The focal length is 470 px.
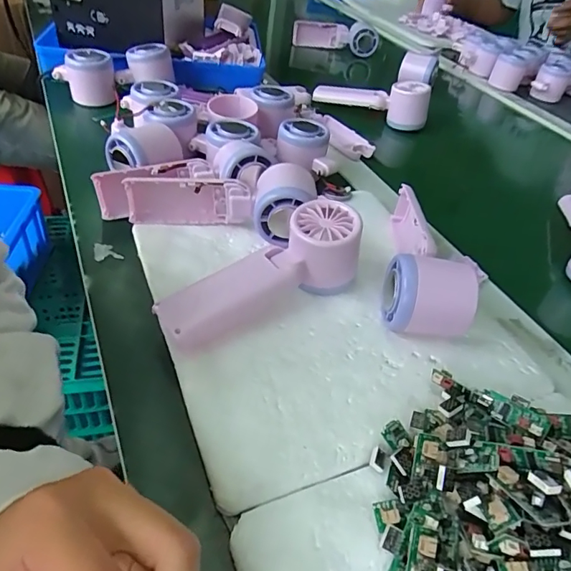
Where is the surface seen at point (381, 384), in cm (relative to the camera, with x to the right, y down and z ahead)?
(6.4, 6.6, 31.4)

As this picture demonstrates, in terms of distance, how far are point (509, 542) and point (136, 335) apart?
0.597m

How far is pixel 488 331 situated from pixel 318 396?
0.507ft

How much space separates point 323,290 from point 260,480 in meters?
0.156

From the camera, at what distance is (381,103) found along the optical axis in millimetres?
658

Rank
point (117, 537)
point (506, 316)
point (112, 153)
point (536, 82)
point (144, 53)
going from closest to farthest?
point (117, 537)
point (506, 316)
point (112, 153)
point (144, 53)
point (536, 82)

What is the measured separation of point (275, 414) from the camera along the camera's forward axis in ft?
0.940

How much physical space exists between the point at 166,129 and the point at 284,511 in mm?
375

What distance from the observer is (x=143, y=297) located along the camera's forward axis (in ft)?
2.316

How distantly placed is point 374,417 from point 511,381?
109 mm

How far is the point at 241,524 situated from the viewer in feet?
0.798

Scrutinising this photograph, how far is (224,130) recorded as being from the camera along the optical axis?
47.6 cm

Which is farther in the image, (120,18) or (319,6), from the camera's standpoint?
(319,6)

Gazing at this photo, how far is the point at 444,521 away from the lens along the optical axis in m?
0.244

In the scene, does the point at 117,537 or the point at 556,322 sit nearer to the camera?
the point at 117,537

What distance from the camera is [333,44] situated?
900 millimetres

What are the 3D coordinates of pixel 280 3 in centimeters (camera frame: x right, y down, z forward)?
(-1.6, -86.5, 142.9)

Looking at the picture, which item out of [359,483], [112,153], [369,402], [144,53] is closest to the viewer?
[359,483]

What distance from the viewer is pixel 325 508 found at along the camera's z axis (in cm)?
25.1

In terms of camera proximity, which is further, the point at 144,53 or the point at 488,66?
the point at 488,66

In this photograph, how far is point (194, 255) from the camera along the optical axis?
1.289 ft

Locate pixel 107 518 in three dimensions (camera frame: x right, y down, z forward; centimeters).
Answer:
(-7.1, 9.2, 18.5)

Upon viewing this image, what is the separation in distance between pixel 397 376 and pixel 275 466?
0.355 feet
